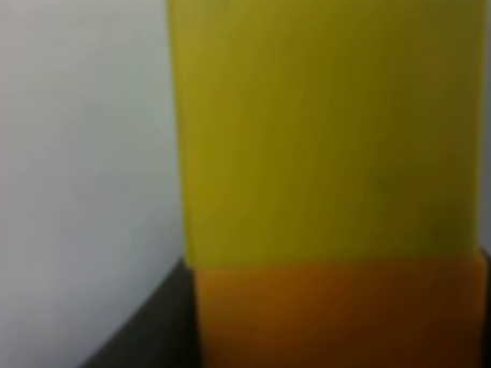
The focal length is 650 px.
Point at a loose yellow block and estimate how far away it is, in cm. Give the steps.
Pixel: (328, 111)
Edges: (177, 117), (480, 110)
Apparent size = sqrt((480 - 177)**2 + (117 - 110)**2) = 303 px
Real size ~ 4.2 cm
Depth = focal length * real size / apparent size = 650 * 4.2 / 303 = 9.0 cm
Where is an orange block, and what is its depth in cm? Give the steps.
Pixel: (338, 314)
Edges: (199, 330), (483, 312)
Apparent size = sqrt((483 - 199)**2 + (330 - 312)**2) = 285 px
Real size ~ 4.2 cm
Depth = focal length * real size / apparent size = 650 * 4.2 / 285 = 9.6 cm
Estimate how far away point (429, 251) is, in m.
0.094
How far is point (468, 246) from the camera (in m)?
0.095
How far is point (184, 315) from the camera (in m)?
0.094
